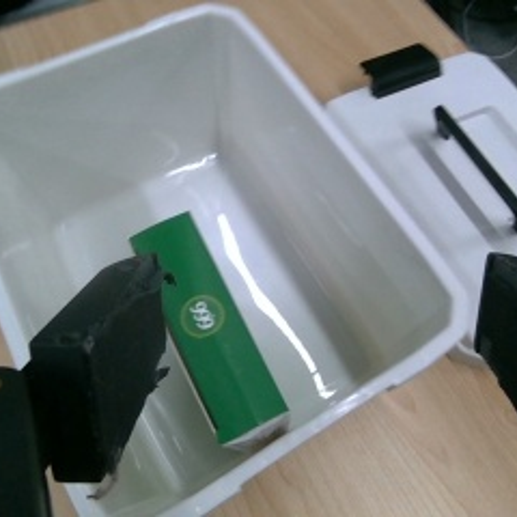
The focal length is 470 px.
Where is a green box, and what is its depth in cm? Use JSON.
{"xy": [244, 406], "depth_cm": 16.4}
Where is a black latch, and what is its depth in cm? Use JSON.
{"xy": [406, 67], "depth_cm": 38.7}
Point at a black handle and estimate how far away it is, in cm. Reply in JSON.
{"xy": [446, 126], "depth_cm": 33.5}
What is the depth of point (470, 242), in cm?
33.1
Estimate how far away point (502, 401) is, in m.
0.31
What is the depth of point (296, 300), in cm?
33.3
